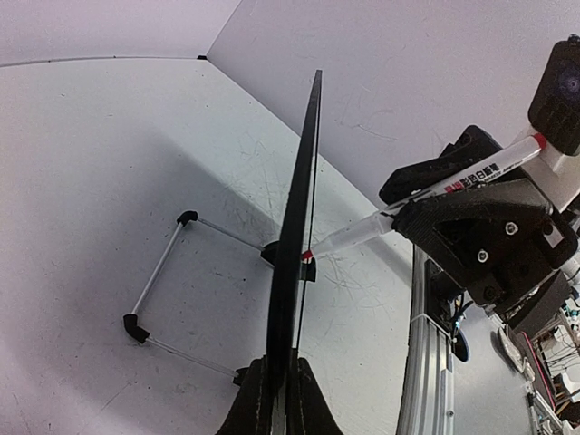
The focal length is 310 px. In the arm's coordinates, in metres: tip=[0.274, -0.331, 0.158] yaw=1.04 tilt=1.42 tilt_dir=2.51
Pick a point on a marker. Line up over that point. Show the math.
Marker: at (514, 156)
Where the gripper would land: (161, 431)
Offset right in the picture ≈ 0.059 m
Offset up in the picture ≈ 0.060 m
Picture right, in the arm's axes = (cos(yaw), sin(yaw)) = (cos(1.04), sin(1.04)) = (0.506, 0.862)
Picture up, in the arm's axes = (-sin(yaw), cos(yaw)) = (-0.862, 0.506)
Move = offset right × picture right + offset up × picture up = 0.059 × (0.506, 0.862) + 0.060 × (-0.862, 0.506) = (-0.022, 0.081) m
New position = tip + move = (0.274, -0.331) + (-0.022, 0.081) = (0.252, -0.250) m
Distance to move = √((-0.022)² + 0.081²) = 0.084 m
Already lined up (within 0.02 m)? 0.084 ≥ 0.02, so no
